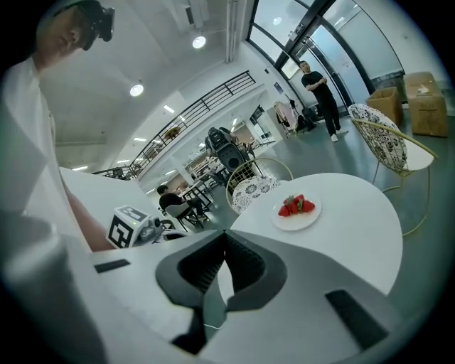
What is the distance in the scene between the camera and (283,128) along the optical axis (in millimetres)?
3954

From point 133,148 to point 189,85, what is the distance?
4.11 metres

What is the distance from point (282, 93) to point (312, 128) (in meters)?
1.69

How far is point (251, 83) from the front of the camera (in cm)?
369.9

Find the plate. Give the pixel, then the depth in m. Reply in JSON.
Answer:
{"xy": [297, 217], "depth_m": 0.247}

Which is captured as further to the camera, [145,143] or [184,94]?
[145,143]

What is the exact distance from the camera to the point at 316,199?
0.814 feet

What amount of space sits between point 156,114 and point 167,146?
65.98 inches

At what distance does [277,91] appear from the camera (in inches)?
127.91

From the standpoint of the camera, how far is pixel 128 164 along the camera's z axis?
4624mm

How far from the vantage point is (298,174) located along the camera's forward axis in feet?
5.61

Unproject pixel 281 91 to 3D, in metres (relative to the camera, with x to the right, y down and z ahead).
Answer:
(1.998, -3.239, 3.072)

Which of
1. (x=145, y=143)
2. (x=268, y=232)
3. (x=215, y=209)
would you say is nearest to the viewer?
(x=268, y=232)

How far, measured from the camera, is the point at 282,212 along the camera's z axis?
0.907 ft

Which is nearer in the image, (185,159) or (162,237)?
(162,237)

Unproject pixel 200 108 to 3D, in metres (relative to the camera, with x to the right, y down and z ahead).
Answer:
(-1.191, -3.078, 4.126)

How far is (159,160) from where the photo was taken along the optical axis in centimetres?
455.5

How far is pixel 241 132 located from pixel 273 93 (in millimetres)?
2272
